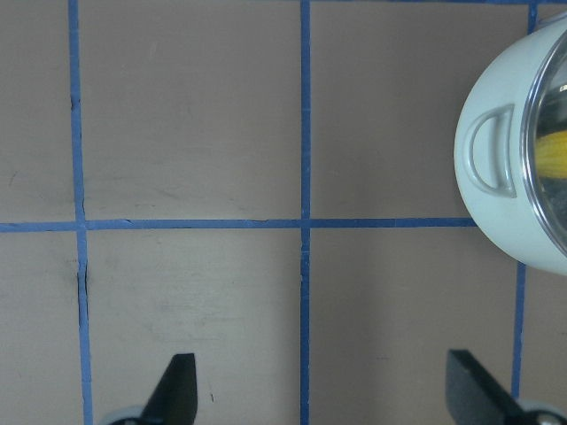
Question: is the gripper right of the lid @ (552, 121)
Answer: No

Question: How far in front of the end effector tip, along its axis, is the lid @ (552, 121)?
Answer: Close to 24.1 cm.

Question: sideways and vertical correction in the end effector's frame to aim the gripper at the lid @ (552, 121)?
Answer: You'd move 24.1 cm to the right and 12.1 cm up.

